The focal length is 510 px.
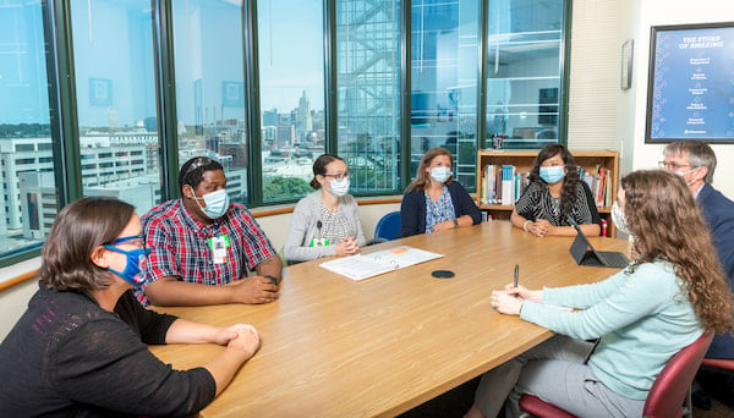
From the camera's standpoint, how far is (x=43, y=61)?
2.76 m

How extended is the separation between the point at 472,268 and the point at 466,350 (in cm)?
91

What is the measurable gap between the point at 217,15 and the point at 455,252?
2.60 m

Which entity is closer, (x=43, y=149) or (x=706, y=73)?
(x=43, y=149)

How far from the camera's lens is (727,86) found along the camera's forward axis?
11.8 ft

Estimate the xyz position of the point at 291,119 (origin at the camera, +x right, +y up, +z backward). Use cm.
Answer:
(-65, 78, -448)

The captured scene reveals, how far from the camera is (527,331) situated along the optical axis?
1.64 m

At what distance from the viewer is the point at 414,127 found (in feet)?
16.6

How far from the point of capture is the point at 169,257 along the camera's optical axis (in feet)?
6.61

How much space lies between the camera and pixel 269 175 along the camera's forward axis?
4.39 metres

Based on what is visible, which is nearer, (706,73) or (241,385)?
(241,385)

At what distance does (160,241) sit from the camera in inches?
79.9

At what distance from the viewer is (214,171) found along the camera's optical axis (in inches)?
87.0

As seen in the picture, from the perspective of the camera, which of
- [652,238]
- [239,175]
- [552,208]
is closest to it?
[652,238]

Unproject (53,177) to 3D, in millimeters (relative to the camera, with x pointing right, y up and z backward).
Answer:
(-1732, 172, -2842)

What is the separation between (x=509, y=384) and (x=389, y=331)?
1.69 ft

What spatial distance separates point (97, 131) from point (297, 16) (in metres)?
2.06

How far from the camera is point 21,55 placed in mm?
2609

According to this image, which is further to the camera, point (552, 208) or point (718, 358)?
point (552, 208)

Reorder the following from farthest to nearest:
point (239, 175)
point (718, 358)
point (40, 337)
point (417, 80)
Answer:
point (417, 80), point (239, 175), point (718, 358), point (40, 337)

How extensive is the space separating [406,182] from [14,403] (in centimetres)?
418

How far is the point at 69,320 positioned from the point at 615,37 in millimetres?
4965

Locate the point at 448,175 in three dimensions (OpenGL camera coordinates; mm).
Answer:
(543, 224, -3436)
